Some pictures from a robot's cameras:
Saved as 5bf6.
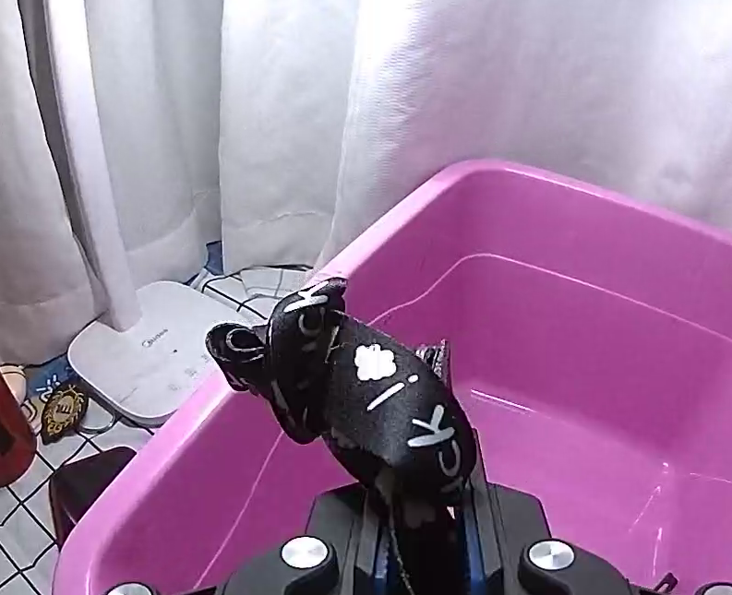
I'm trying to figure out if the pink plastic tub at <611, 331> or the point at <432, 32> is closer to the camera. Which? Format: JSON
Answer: {"result": "point at <432, 32>"}
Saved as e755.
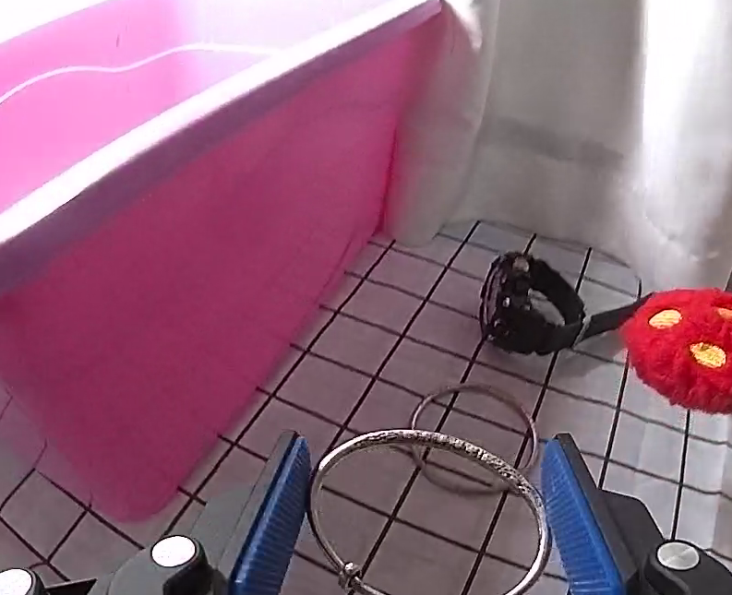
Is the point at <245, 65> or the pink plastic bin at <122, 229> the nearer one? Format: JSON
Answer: {"result": "pink plastic bin at <122, 229>"}
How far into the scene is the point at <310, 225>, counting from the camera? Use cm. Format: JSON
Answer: {"result_cm": 31.2}
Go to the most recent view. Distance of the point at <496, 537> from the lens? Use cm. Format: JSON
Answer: {"result_cm": 25.4}
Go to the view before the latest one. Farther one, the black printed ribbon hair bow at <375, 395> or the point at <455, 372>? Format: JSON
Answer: {"result": "point at <455, 372>"}
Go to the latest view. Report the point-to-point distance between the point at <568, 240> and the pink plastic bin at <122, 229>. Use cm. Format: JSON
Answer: {"result_cm": 36.8}
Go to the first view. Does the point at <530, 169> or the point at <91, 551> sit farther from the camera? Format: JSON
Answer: {"result": "point at <530, 169>"}
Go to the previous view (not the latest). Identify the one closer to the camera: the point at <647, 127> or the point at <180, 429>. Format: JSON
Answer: {"result": "point at <180, 429>"}
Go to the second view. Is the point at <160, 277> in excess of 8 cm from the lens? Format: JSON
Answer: {"result": true}
